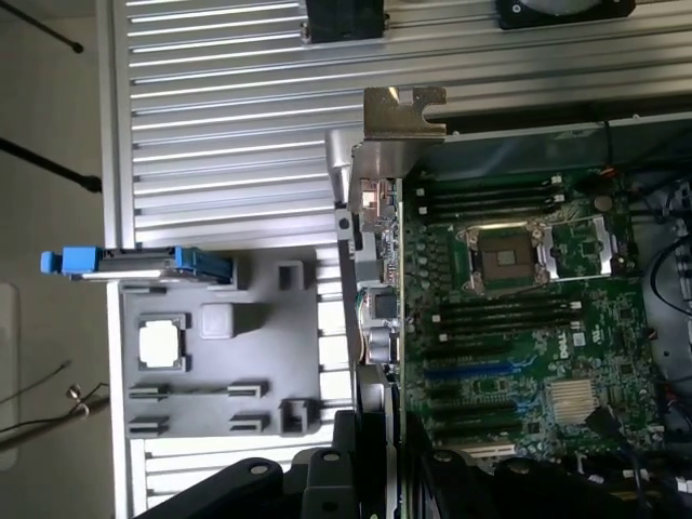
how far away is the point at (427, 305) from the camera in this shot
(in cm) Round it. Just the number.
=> 46
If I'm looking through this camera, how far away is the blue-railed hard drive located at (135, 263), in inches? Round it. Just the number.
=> 13
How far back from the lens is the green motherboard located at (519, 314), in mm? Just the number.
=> 453
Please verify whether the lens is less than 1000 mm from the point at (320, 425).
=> Yes.
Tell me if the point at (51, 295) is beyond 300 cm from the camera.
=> No.
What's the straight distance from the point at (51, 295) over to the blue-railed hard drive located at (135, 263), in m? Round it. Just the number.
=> 1.27
